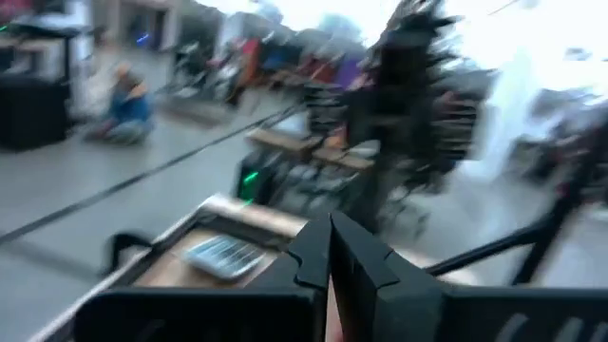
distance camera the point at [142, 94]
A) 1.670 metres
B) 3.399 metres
B)
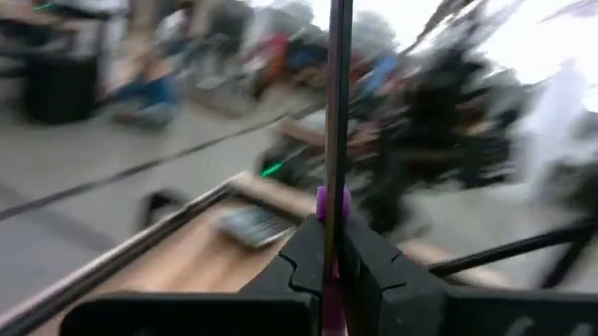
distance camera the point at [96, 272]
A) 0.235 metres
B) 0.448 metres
B)
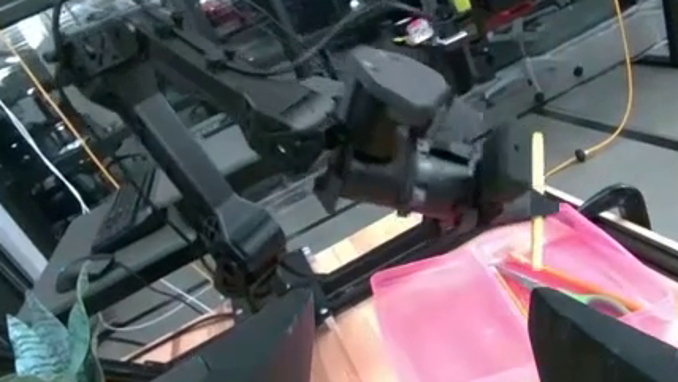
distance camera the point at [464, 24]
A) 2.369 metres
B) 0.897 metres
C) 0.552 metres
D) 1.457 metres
A)
